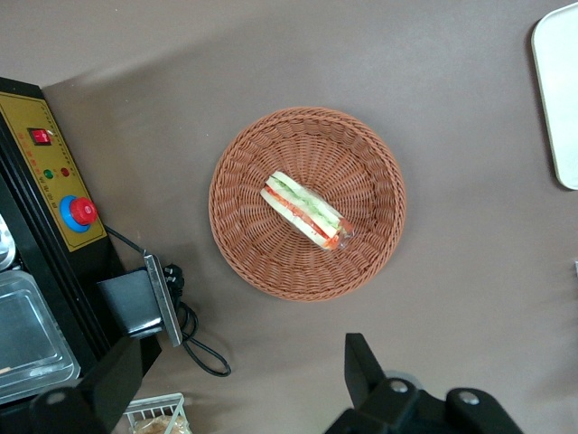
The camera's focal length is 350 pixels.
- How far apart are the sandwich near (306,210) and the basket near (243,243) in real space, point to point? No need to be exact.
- 14 centimetres
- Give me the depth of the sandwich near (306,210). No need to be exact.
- 48 centimetres
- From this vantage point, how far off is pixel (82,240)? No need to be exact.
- 52 centimetres
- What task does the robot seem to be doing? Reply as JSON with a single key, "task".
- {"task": "putting a sandwich into a round basket or picking it up from there"}
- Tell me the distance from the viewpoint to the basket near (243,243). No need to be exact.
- 57 centimetres
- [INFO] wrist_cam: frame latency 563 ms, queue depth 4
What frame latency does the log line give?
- 563 ms
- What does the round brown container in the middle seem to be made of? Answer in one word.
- Wicker
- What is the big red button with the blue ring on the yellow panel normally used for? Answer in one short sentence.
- It is normally pressed to stop a machine quickly in an emergency.
